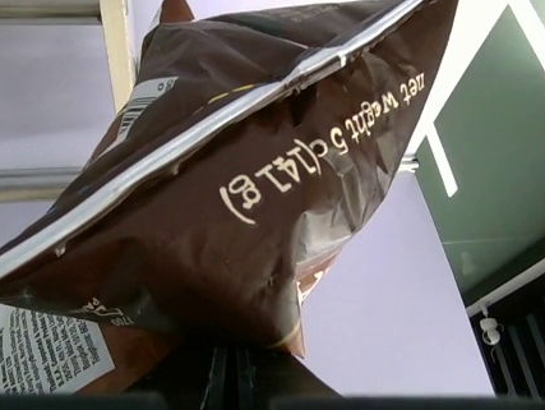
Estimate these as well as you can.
* **lens-to-spot at pixel (296, 279) distance:** 0.102 m
* **point-to-point distance the spot at pixel (202, 281)–the spot at pixel (296, 279):** 0.021 m
* **straight-line distance the spot at pixel (539, 160) to the spot at pixel (444, 364):** 1.020 m
